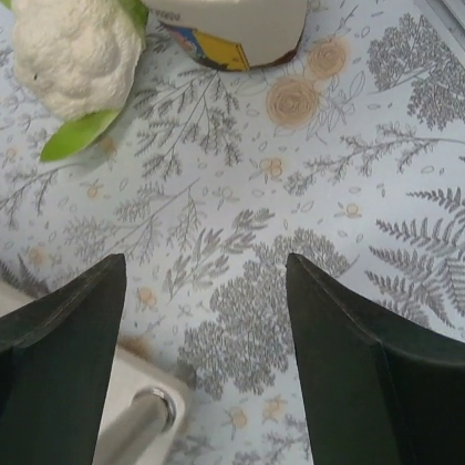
<question>Where, right or left, would the cauliflower be in a top-bottom flipped copy of the picture?</question>
<answer>left</answer>
<question>After a vertical flip (top swapped with bottom), which half of the image would the cauliflower be in, right or left?</question>
<answer>left</answer>
